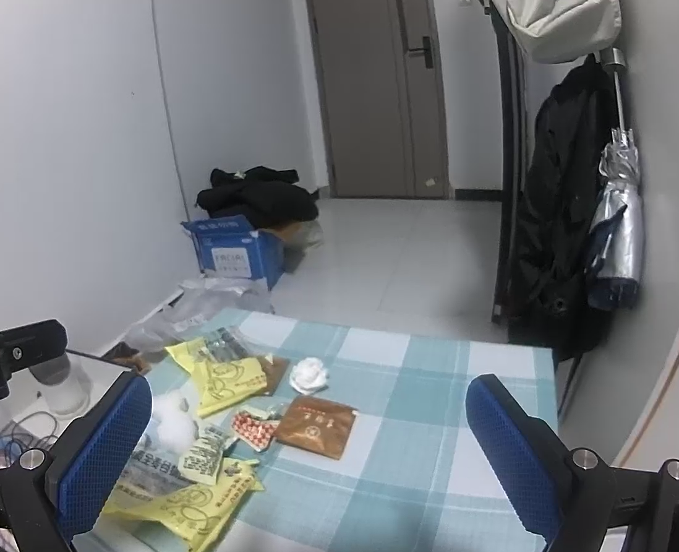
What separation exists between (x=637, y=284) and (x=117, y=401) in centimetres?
50.4

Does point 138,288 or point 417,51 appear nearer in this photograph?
point 138,288

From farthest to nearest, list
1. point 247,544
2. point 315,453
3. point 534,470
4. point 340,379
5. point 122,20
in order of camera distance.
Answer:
point 122,20 > point 340,379 > point 315,453 > point 247,544 > point 534,470

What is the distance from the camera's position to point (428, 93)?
218.9 centimetres

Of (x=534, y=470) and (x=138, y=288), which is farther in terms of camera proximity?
(x=138, y=288)

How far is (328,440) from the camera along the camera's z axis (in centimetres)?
31.0

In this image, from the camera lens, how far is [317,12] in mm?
2143

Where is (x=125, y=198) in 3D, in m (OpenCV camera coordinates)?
(-0.689, -0.250, 1.077)

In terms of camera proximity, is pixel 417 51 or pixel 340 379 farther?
pixel 417 51

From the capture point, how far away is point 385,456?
0.967 feet

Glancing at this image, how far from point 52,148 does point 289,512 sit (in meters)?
1.06

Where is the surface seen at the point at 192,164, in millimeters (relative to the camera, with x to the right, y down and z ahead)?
(-581, -441, 1391)

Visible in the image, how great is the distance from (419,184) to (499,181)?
544 millimetres

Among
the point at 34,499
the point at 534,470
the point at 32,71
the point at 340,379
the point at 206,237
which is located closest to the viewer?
the point at 34,499

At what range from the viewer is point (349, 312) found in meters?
1.31

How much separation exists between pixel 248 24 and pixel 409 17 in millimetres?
1035

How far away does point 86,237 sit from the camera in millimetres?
945

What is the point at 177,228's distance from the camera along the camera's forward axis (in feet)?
4.38

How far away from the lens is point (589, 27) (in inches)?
12.37

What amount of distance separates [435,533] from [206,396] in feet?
0.79

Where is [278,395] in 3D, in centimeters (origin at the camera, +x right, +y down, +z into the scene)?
(-6.0, 12.2, 37.2)

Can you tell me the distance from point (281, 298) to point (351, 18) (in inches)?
75.71

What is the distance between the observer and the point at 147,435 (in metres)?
0.32
